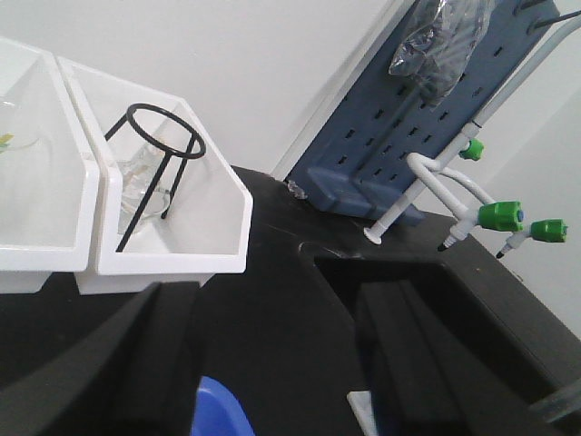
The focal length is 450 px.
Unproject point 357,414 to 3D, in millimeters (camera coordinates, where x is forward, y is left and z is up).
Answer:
(467, -80, -223)

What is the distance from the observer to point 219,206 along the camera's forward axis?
46.4cm

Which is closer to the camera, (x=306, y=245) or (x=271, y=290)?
(x=271, y=290)

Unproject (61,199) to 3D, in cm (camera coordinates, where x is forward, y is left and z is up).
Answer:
(33.8, 16.5, 0.0)

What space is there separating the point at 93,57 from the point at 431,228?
94.2 cm

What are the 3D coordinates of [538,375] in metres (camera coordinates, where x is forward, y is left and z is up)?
(0.877, -0.503, -0.344)

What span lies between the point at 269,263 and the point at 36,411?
53.8 cm

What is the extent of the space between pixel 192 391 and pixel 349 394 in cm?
42.5

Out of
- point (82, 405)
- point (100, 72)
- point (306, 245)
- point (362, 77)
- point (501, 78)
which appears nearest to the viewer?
point (82, 405)

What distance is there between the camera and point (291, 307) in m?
0.55

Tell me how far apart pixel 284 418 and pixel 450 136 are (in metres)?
0.80

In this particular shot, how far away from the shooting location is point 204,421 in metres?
0.35

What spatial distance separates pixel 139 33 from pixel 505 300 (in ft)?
3.28

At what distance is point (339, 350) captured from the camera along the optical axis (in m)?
0.54

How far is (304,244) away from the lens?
0.70m

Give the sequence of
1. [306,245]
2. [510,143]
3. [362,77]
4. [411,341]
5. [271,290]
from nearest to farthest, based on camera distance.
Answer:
[411,341], [271,290], [306,245], [362,77], [510,143]

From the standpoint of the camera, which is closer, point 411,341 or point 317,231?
point 411,341

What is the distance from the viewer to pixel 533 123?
4.226 ft

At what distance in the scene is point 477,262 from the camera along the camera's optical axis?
1.21 m

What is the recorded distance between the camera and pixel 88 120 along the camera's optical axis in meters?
0.38

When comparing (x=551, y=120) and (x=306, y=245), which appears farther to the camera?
(x=551, y=120)

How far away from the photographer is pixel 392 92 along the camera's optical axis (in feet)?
2.65

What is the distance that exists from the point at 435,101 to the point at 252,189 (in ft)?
1.17
